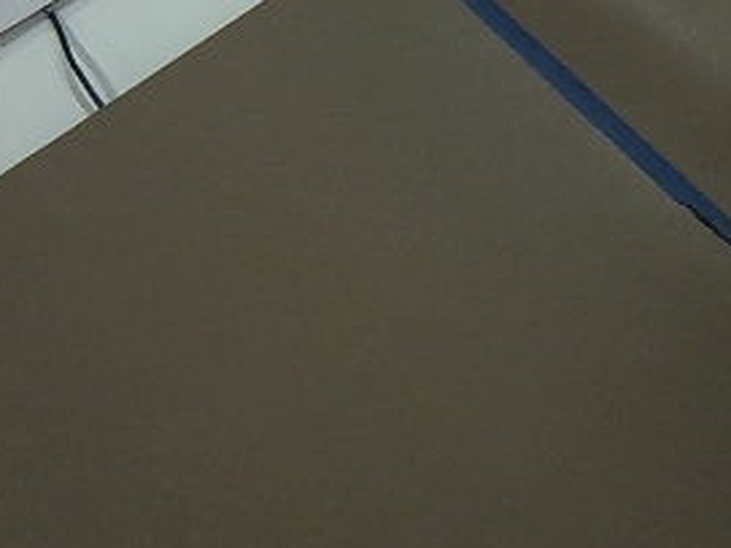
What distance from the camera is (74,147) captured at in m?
0.54

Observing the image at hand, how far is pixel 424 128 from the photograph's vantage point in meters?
0.51

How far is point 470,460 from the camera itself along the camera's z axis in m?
0.45

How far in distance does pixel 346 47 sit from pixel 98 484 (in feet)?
0.66

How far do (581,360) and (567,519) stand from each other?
0.188 feet

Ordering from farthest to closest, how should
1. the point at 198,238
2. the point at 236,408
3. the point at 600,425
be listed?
the point at 198,238, the point at 236,408, the point at 600,425

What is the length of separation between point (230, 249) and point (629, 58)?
7.09 inches

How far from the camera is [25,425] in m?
0.49

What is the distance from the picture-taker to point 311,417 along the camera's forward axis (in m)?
0.47

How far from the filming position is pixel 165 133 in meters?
0.54

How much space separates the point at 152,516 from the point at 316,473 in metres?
0.06

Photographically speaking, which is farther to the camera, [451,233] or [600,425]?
[451,233]

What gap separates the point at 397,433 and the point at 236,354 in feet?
0.23

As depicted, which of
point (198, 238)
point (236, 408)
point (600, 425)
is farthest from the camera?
point (198, 238)

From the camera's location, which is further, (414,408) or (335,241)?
(335,241)

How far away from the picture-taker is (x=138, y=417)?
1.589 feet

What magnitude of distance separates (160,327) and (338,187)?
0.284ft

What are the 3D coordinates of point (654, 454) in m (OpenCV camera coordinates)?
(0.101, 0.063, 0.439)

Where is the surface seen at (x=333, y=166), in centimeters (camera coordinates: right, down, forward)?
(-1.3, -4.4, 51.3)

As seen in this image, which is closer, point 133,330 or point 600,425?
point 600,425

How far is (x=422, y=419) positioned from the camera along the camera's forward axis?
1.515 ft

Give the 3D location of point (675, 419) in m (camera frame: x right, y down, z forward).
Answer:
(0.110, 0.052, 0.443)

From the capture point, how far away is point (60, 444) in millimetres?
486
